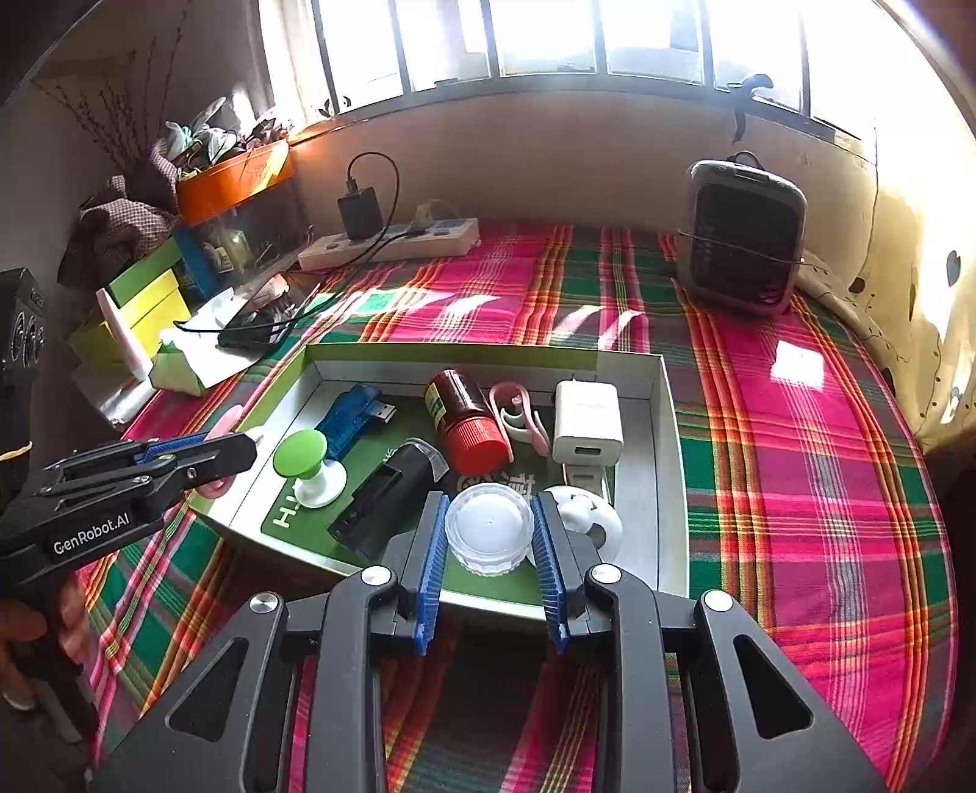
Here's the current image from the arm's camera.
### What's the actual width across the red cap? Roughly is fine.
About 3 cm.

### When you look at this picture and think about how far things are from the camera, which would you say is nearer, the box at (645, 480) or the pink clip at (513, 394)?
The box.

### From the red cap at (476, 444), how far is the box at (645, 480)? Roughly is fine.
About 9 cm.

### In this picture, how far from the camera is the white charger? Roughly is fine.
About 17 cm.

